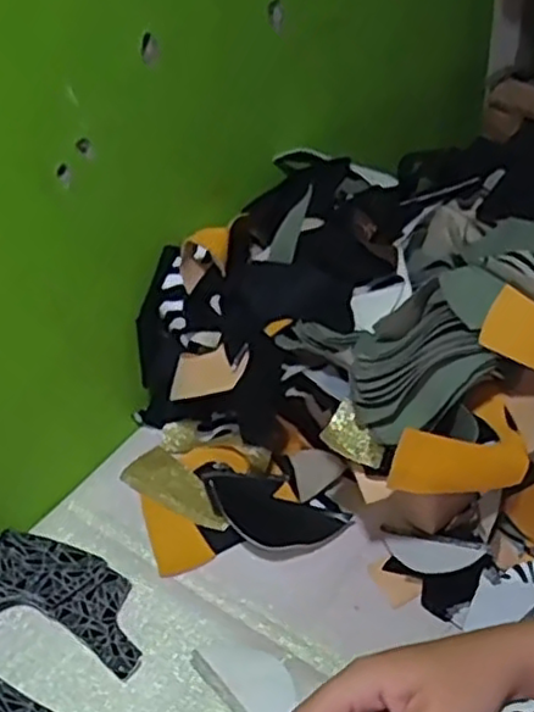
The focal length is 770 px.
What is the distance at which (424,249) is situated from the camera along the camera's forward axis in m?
0.770

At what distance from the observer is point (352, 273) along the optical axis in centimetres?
69.0

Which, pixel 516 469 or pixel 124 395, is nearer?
pixel 516 469

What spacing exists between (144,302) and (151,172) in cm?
11.2

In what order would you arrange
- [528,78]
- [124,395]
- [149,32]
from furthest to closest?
1. [528,78]
2. [124,395]
3. [149,32]

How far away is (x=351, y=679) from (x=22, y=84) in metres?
0.454

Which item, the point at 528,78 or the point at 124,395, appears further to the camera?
the point at 528,78

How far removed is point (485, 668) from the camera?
33.8 centimetres

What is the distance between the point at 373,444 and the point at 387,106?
41.7 cm

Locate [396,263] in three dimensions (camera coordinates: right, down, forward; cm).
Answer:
(11.2, -7.1, 68.2)

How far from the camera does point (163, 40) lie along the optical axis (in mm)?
670

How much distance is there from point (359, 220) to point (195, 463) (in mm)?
272

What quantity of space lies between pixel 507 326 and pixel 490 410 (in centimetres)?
8.6

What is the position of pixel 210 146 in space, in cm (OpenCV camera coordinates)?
(-4.5, -17.0, 75.0)

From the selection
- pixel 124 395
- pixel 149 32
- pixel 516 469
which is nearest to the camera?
pixel 516 469

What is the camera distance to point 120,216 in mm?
701

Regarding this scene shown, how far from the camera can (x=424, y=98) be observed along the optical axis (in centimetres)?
90.6

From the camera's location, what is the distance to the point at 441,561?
644 mm

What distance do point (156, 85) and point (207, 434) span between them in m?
0.293

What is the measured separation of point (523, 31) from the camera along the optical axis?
1.016 meters

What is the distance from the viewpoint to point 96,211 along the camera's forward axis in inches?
26.80

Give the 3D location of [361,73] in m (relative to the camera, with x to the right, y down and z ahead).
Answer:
(0.099, -0.262, 0.844)

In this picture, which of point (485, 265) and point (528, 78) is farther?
point (528, 78)
